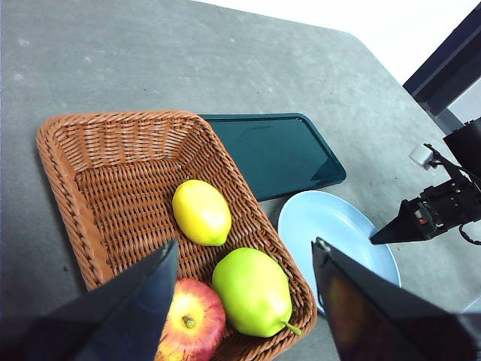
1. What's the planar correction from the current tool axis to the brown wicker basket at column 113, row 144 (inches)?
Left: 6.0 inches, then down: 1.0 inches
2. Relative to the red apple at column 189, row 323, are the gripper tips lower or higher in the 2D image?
Higher
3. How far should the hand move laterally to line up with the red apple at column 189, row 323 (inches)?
Left: 1.7 inches
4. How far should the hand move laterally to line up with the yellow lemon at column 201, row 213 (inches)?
Left: 1.8 inches
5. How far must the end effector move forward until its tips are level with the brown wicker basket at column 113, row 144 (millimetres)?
267 millimetres
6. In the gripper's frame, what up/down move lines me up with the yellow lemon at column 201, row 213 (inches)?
Down: 3.2 inches
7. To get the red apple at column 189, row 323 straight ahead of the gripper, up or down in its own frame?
Down
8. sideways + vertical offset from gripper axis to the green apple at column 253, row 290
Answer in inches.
Right: 0.3 inches, then down: 4.9 inches
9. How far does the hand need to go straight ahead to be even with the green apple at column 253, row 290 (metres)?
0.135 metres
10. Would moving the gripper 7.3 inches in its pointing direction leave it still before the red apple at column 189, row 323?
No
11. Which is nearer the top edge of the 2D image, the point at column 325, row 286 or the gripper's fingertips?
The gripper's fingertips
